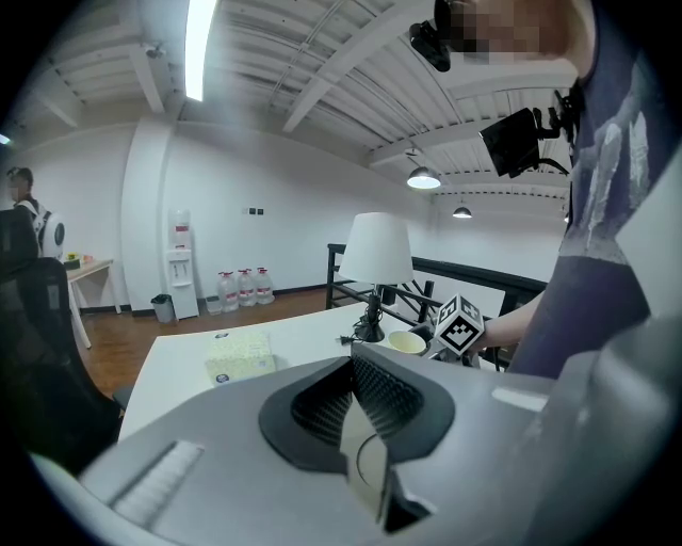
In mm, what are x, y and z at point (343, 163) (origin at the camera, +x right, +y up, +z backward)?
(-39, 2087, -2847)

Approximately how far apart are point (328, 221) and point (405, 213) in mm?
2496

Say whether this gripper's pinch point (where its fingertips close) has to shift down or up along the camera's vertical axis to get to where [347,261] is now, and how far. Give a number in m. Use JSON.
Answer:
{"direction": "up", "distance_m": 0.073}

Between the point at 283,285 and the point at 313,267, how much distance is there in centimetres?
62.9

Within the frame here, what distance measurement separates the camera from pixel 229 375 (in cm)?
23.3

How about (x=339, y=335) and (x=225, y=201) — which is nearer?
(x=339, y=335)

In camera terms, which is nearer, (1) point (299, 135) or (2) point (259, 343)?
(2) point (259, 343)

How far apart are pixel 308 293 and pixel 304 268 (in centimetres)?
46.9

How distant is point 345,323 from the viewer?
0.553 m

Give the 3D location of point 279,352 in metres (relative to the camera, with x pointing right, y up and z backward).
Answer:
(-0.170, -0.216, -0.372)

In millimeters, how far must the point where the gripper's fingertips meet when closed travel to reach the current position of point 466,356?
272

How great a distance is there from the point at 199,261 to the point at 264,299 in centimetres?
109.8

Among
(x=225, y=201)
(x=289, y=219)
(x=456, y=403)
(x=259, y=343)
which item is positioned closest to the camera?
(x=456, y=403)

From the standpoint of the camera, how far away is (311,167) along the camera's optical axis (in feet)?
8.255

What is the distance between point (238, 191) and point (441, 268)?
2.630 meters

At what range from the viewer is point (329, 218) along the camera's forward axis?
2924 millimetres

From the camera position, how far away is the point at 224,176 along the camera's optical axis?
1.774m

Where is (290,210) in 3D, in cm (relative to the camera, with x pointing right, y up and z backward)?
(-90.7, 96.4, -248.1)

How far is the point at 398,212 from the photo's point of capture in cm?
403.8

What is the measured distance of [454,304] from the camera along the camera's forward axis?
264mm

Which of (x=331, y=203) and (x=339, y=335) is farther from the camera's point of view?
(x=331, y=203)

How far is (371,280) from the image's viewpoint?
36.8 centimetres

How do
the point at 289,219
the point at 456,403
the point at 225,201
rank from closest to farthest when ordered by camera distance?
the point at 456,403
the point at 225,201
the point at 289,219

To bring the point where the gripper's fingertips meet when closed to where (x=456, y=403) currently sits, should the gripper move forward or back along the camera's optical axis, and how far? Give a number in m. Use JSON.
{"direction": "back", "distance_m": 0.062}

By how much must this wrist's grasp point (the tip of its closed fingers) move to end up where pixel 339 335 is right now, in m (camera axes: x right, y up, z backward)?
(-0.027, -0.153, -0.370)

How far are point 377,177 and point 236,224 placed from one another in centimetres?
310.0

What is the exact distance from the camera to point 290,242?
2588mm
